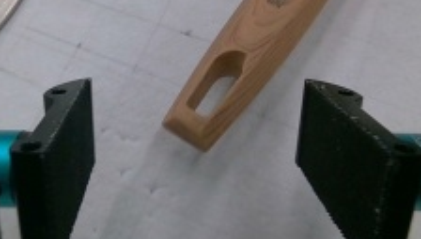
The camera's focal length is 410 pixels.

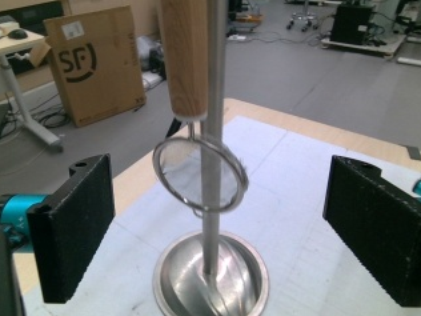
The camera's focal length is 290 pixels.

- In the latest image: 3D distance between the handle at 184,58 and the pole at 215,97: 5.2 centimetres.
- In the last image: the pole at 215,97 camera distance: 21.1 centimetres.
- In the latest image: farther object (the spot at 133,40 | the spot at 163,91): The spot at 163,91.
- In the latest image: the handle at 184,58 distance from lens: 16.4 centimetres.
